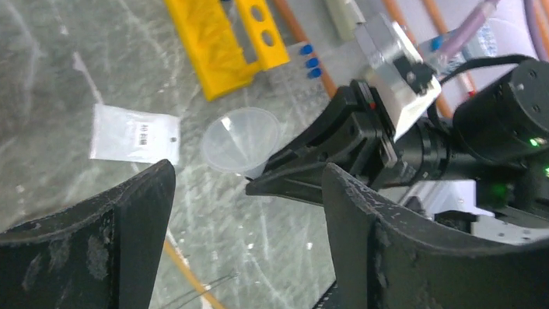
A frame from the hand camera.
Q1. In top-left-origin pixel coordinates, would checking whether the y of the tiny blue cap near (313, 62) is below the y of the white packet near (134, 135) numerically return true?
A1. yes

Q2. In a horizontally flipped print of this photo, which half, left or right, should you tell a friend to check for the white packet near (134, 135)?
A2. right

